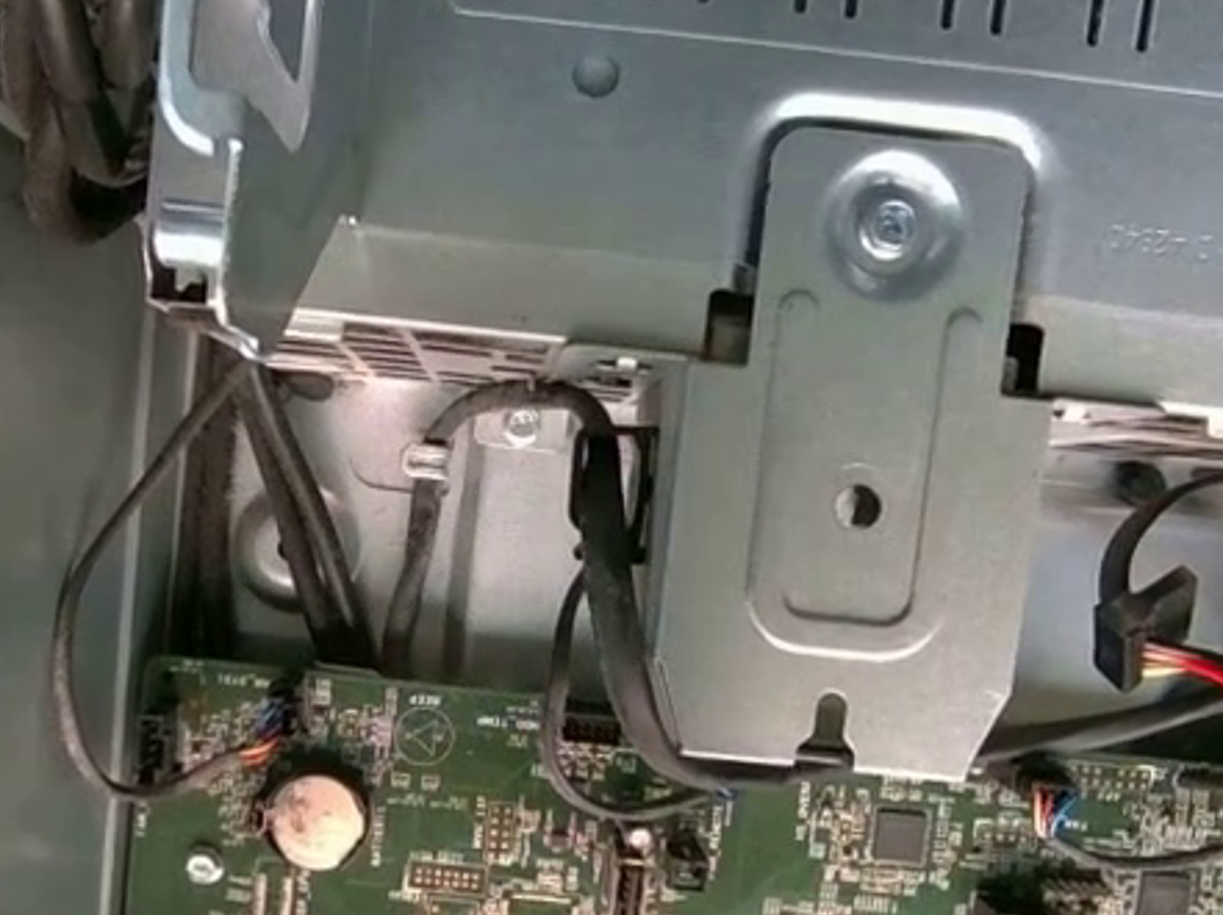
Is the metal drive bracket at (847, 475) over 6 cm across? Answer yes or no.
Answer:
No
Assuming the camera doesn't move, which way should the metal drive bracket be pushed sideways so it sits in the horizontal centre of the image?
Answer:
left
